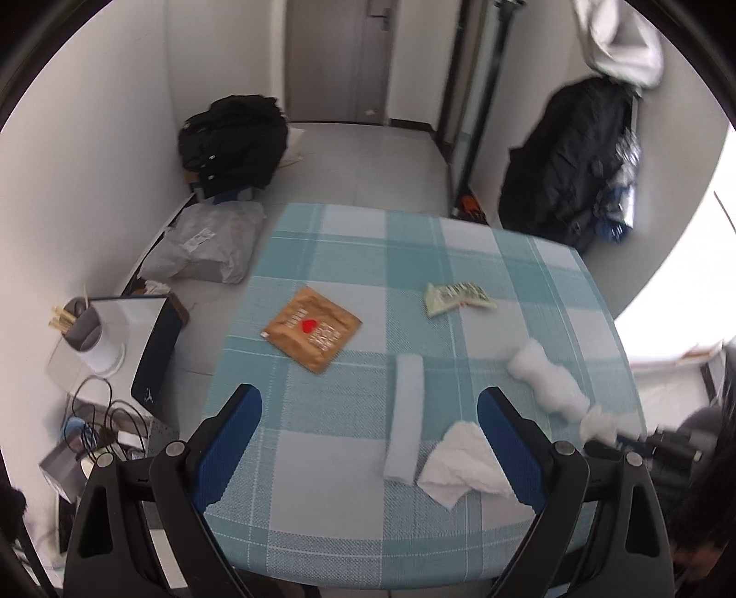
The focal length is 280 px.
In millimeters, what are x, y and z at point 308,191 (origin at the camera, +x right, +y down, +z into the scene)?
(-264, -555, 1188)

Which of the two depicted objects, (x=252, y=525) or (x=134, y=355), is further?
(x=134, y=355)

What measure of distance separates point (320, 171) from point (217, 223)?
736mm

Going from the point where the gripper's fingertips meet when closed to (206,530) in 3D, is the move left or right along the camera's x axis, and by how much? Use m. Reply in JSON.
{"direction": "left", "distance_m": 0.035}

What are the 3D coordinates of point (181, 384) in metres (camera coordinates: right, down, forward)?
(-0.480, 0.183, 0.602)

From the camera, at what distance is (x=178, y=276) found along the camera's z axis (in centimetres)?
76.8

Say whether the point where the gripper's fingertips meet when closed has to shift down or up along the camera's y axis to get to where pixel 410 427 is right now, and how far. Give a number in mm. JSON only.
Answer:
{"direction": "down", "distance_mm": 44}

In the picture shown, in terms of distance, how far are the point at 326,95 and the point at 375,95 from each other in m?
0.40

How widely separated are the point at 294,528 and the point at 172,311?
567mm

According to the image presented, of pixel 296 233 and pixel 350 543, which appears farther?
pixel 296 233

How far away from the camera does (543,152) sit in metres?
0.44

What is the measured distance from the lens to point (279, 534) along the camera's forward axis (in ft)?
0.45

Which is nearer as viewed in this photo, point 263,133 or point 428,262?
point 428,262

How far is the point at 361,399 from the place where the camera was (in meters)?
0.20

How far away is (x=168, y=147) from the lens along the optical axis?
74.1cm

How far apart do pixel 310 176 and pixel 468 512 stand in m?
1.45

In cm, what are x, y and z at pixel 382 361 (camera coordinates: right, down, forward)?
(1.2, 3.8, 22.5)

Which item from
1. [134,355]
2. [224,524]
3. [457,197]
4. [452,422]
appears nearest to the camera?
[224,524]

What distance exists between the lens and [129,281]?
0.69 m

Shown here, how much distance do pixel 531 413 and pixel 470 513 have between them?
0.333 ft

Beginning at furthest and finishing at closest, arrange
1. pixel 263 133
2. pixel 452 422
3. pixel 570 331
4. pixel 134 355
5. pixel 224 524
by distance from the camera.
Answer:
1. pixel 263 133
2. pixel 134 355
3. pixel 570 331
4. pixel 452 422
5. pixel 224 524

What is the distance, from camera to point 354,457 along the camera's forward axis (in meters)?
0.18

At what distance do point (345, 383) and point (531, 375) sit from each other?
15.7 centimetres

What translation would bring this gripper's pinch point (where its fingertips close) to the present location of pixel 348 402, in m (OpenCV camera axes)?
(-0.013, 0.031, 0.072)

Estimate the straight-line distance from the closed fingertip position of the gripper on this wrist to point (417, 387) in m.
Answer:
0.09

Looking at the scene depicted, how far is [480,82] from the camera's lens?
34.14 inches

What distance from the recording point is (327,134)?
1.75 meters
